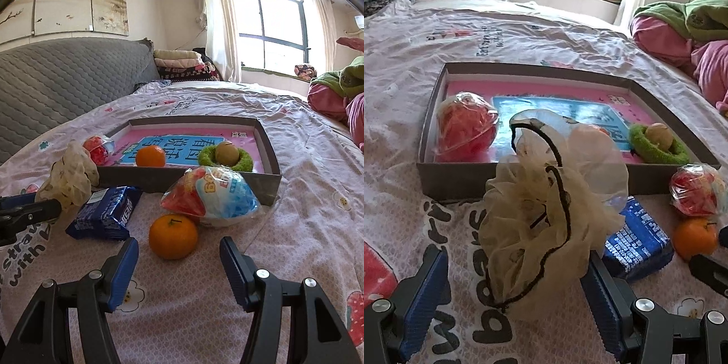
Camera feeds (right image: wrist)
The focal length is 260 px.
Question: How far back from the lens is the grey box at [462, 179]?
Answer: 16.8 centimeters from the camera.

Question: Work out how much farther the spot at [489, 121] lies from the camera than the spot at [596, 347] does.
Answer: The spot at [489, 121] is 6.2 centimeters farther back.

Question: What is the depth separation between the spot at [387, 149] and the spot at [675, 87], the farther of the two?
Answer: Around 34.0 centimeters, I think.

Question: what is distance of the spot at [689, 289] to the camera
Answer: Depth: 16.2 centimeters.

